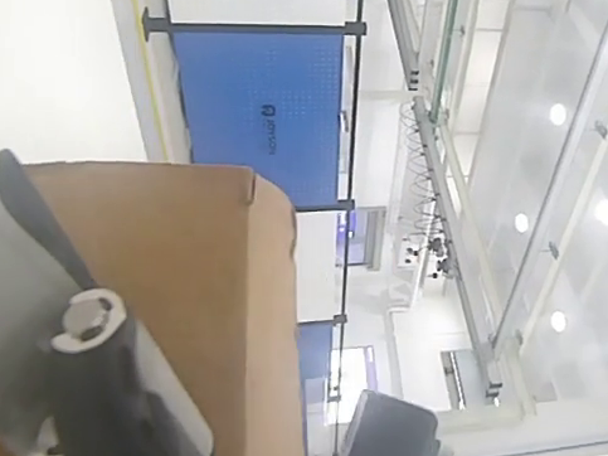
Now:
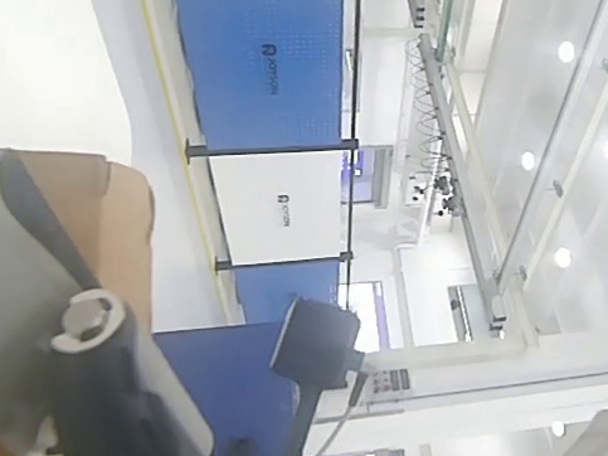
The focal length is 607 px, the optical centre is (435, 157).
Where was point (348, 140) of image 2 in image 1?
[344, 201]
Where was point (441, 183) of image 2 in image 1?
[434, 245]
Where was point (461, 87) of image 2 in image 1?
[454, 149]
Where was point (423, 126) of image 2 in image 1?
[417, 187]
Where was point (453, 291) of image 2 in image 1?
[447, 356]
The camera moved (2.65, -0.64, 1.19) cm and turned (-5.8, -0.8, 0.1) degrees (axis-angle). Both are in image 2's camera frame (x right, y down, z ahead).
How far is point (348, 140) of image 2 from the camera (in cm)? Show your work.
Match in image 1: (344, 201)
Lens distortion: small
Corrected for the turn = (344, 201) rotated by (5.8, 0.8, -0.1) degrees = (353, 140)
Disparity in x = 353 - 348 = 5 px, too small to triangulate
Estimated depth ~ 416.6 cm
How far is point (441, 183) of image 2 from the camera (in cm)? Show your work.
Match in image 1: (434, 245)
Lens distortion: small
Corrected for the turn = (434, 245) rotated by (5.8, 0.8, -0.1) degrees = (443, 183)
Disparity in x = 443 - 441 = 2 px, too small to triangulate
Estimated depth ~ 702.9 cm
